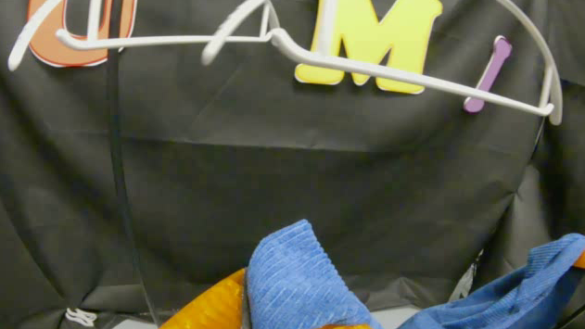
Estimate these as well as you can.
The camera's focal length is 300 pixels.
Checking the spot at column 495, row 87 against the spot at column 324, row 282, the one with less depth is the spot at column 324, row 282.
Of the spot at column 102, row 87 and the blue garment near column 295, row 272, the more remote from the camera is the spot at column 102, row 87.
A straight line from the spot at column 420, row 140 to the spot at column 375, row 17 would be 15.0 inches long.
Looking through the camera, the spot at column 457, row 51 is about 26.0 inches away.
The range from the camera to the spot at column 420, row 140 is 29.5 inches.
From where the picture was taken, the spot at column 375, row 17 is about 21.9 inches away.
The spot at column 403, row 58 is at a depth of 24.8 inches.
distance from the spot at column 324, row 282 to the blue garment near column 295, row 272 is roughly 0.5 inches
